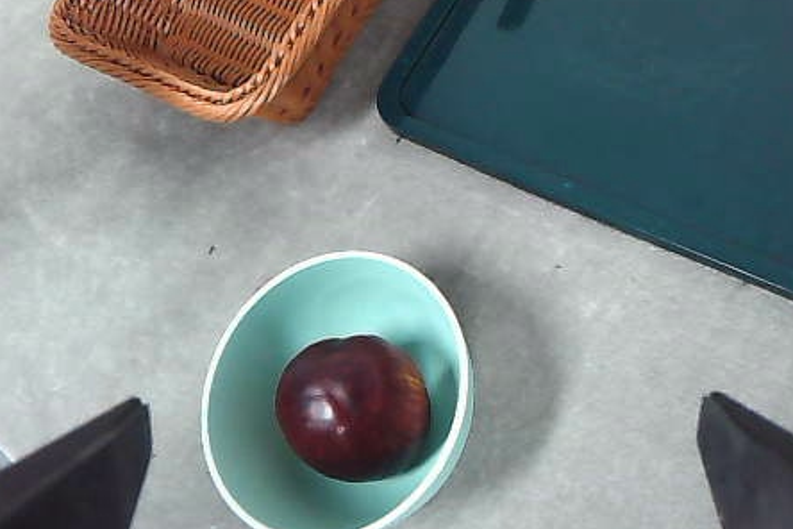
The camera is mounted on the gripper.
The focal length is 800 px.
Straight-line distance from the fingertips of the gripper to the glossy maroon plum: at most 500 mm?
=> yes
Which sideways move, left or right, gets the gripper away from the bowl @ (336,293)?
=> right
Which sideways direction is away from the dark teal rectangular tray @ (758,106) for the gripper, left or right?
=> left
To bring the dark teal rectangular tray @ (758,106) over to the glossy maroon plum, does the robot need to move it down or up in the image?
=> down
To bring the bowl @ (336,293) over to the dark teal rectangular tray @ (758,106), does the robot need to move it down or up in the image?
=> up
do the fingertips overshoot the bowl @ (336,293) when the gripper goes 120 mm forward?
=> no
